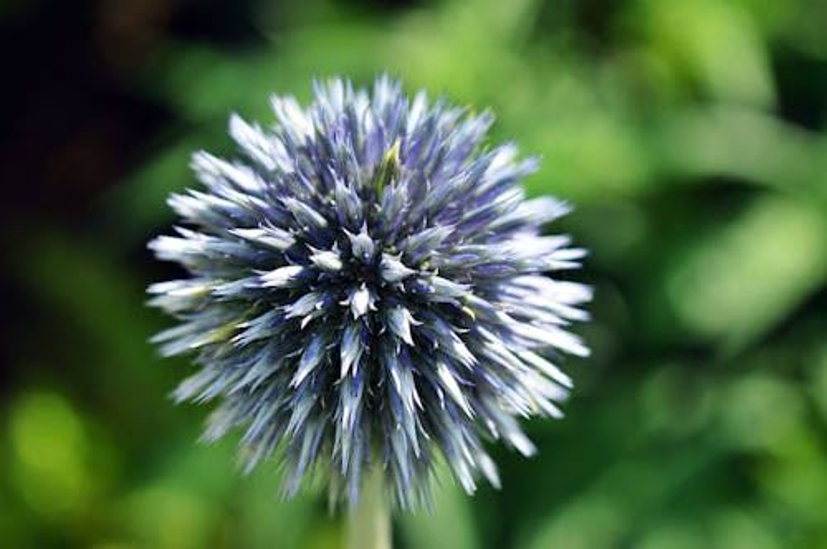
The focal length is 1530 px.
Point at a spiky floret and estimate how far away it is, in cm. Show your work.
Pixel: (371, 290)
Edge pixels: (192, 164), (556, 415)
Size in the image = sqrt((556 - 192)**2 + (415 - 164)**2) = 442 px
True size ~ 4.1 cm
Distance = focal length * true size / size in the image = 1530 * 4.1 / 442 = 14.2 cm
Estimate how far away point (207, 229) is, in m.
0.15
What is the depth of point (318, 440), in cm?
13.8
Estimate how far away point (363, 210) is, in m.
0.14
